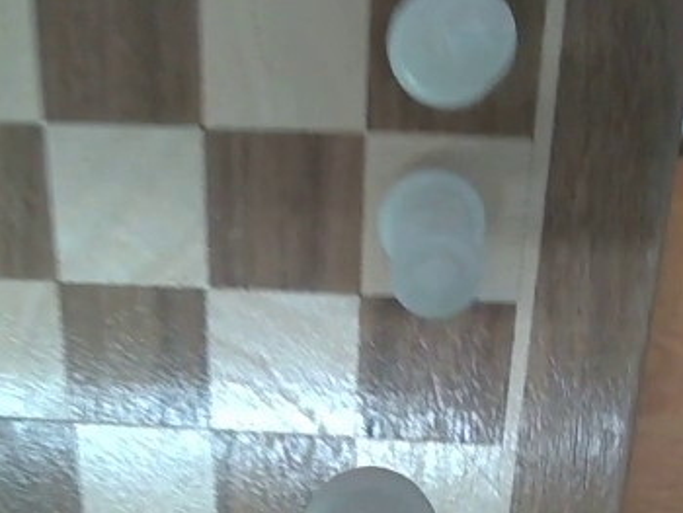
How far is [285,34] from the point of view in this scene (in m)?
0.136

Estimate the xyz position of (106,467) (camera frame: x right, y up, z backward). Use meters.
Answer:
(-0.050, -0.045, -0.162)

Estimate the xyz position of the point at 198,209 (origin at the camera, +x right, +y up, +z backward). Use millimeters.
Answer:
(-27, 9, -146)

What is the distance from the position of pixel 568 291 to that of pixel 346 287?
0.138 feet

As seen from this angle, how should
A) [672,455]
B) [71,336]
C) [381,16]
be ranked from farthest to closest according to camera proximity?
1. [672,455]
2. [71,336]
3. [381,16]

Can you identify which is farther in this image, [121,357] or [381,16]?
[121,357]

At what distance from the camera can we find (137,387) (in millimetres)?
156

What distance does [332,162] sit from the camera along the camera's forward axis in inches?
5.56

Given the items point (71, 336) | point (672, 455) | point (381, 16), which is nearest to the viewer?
point (381, 16)

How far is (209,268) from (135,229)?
0.62 inches

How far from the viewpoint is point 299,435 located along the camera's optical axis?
6.15 inches

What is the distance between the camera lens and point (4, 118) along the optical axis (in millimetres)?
144

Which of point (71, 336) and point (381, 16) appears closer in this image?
point (381, 16)

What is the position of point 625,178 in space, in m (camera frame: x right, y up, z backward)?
(0.051, 0.014, -0.137)

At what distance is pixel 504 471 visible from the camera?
15.4cm

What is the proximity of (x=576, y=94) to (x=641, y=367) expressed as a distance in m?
0.054

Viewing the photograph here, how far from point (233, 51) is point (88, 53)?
0.026 metres

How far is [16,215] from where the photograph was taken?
0.149 meters

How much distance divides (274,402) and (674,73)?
0.317ft

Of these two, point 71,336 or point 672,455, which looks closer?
point 71,336

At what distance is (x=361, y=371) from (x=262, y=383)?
2.0cm

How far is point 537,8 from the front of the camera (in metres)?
0.131

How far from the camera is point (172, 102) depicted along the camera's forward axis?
0.141 m
